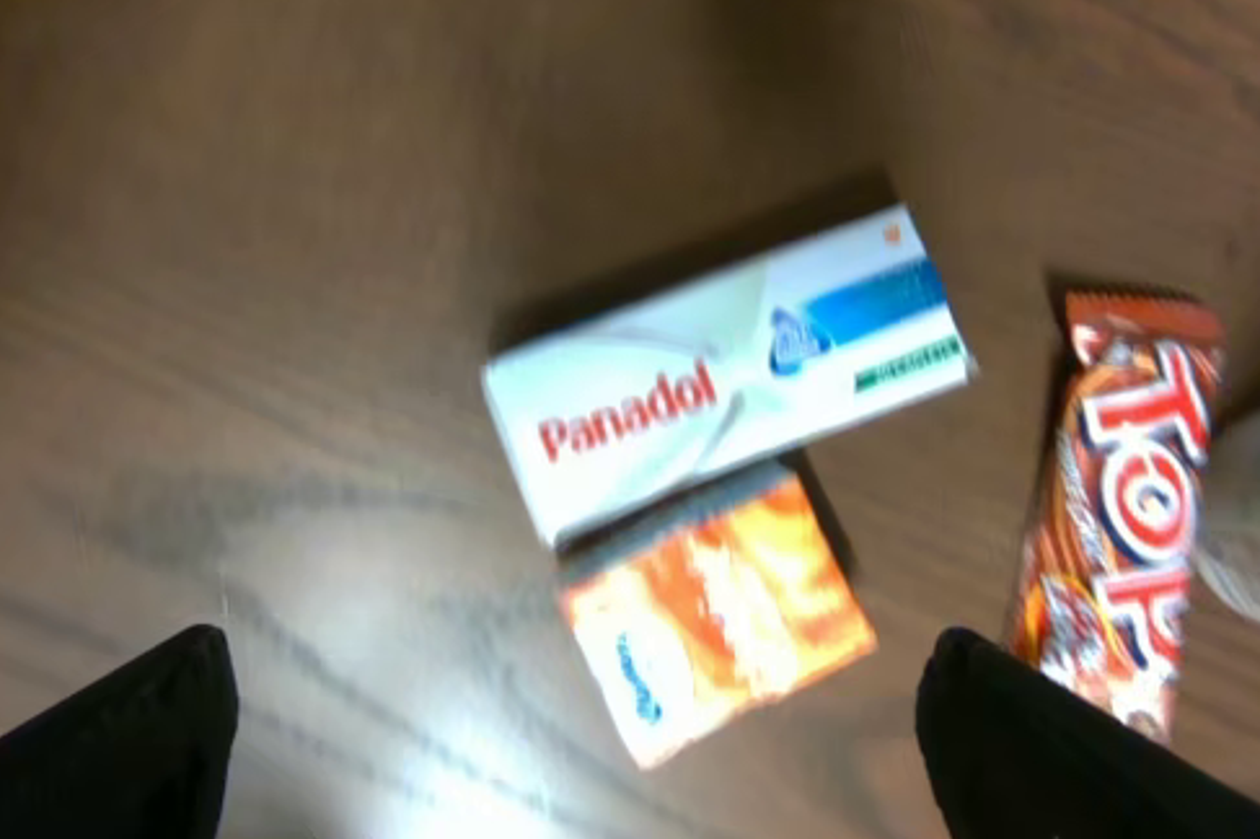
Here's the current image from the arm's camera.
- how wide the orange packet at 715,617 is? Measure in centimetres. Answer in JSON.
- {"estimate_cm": 6.9}
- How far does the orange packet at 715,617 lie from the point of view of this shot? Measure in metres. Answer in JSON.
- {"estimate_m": 0.220}
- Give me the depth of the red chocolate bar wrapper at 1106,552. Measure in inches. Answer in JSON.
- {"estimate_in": 9.0}
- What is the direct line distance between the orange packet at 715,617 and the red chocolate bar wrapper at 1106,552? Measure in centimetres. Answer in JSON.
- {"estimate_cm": 11.1}
